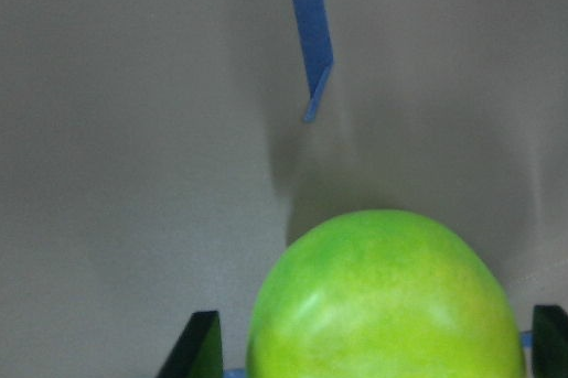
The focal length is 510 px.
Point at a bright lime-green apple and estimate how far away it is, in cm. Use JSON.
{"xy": [378, 306], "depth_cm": 13.9}
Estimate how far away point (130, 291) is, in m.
0.191
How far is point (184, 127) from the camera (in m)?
0.174
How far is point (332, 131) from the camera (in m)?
0.174
